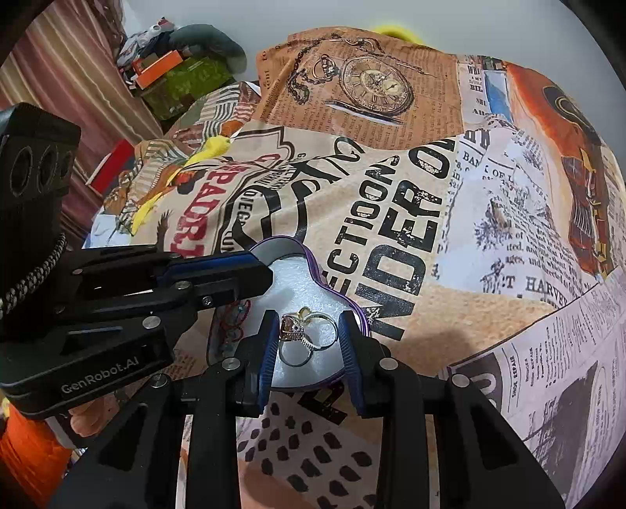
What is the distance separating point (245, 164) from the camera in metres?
0.276

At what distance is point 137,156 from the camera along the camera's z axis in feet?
2.325

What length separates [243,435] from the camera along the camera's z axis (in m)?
0.130

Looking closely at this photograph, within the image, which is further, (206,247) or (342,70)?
(342,70)

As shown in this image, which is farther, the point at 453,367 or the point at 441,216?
the point at 441,216

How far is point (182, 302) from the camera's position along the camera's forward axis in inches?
3.41

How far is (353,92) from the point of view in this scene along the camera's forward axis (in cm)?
31.5

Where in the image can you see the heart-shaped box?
[349,305]

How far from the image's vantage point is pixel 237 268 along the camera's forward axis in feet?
0.379

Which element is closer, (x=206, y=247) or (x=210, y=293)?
(x=210, y=293)

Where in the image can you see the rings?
[303,333]

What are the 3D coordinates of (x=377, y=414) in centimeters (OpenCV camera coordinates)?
(2.3, 5.0, 6.4)

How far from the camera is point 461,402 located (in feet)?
0.174

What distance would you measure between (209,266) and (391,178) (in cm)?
15.3

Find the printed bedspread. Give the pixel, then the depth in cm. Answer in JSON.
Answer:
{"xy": [489, 313], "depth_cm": 11.0}

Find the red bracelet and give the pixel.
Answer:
[235, 317]

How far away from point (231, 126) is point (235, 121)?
28 millimetres

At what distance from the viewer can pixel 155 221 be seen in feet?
0.793

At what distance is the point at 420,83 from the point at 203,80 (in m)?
1.331

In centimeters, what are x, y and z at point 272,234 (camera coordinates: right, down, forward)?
(-2.6, -2.0, 19.6)

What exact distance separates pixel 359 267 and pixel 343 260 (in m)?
0.013
